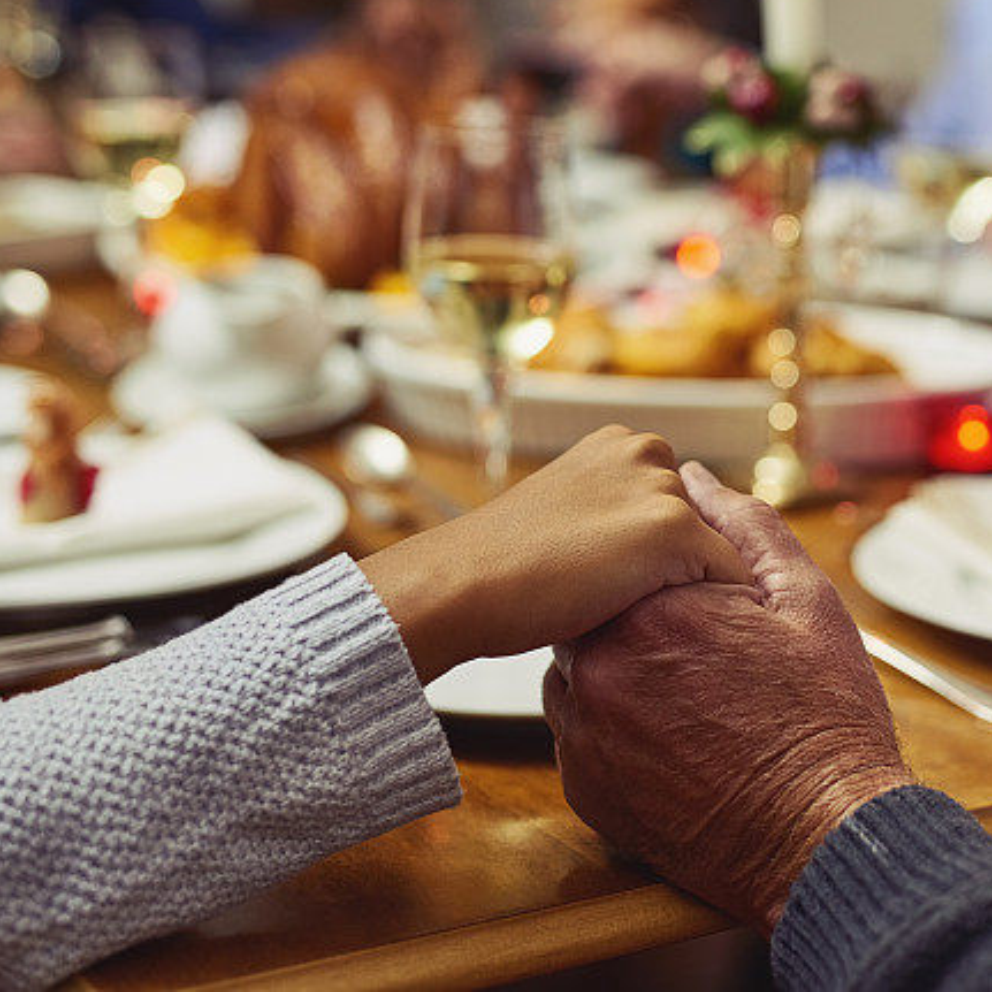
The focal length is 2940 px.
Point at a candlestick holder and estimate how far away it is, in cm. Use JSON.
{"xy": [779, 178], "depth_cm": 157.3}
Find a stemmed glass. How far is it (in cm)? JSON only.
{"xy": [491, 252], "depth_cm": 145.6}
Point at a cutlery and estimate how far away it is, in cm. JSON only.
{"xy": [5, 659], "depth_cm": 124.7}
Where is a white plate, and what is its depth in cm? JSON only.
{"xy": [728, 403], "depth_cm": 156.9}
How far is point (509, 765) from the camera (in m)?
1.20
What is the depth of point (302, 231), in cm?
199.9
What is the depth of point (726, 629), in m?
1.15
